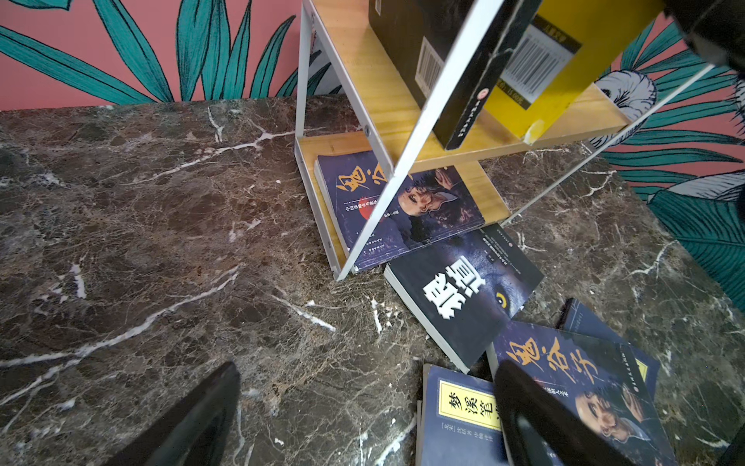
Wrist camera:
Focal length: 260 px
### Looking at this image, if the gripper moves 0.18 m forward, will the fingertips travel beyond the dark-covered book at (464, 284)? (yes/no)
No

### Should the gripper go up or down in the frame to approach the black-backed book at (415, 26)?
Up

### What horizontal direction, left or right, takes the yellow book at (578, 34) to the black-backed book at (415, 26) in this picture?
Left

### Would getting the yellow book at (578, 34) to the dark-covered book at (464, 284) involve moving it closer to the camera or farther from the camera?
Farther

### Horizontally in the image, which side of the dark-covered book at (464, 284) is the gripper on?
Left

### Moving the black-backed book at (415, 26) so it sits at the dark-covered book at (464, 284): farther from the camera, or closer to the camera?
Farther

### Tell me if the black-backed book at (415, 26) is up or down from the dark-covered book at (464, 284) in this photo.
Up

